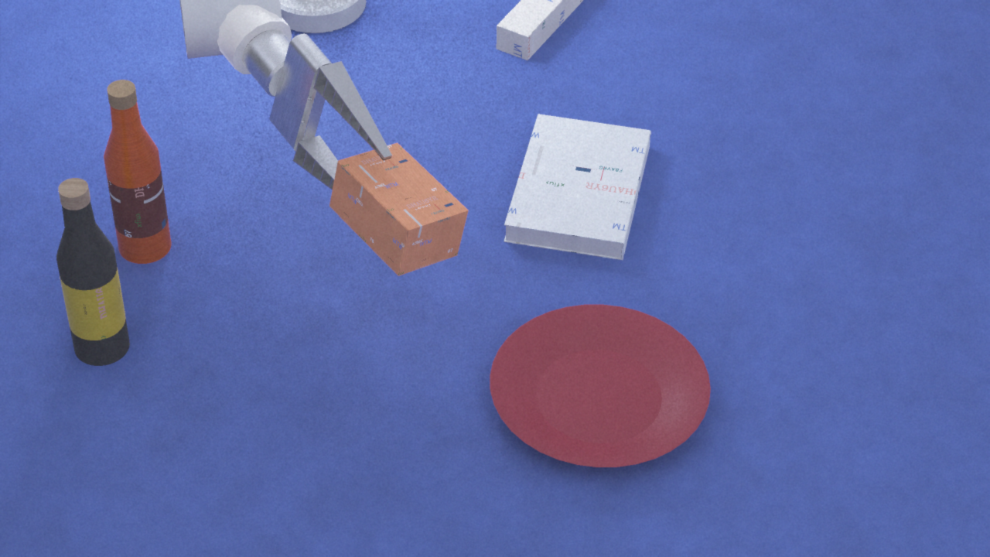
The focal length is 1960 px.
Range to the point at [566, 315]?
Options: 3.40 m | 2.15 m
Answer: 2.15 m
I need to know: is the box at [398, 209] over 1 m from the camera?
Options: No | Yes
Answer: Yes
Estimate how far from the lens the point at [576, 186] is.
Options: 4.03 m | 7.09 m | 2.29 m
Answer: 2.29 m
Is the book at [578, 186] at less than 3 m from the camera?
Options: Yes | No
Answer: Yes
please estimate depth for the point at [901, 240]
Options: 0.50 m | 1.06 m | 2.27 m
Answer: 2.27 m
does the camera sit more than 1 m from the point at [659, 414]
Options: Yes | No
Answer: Yes
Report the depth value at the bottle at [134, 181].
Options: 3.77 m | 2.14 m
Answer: 2.14 m
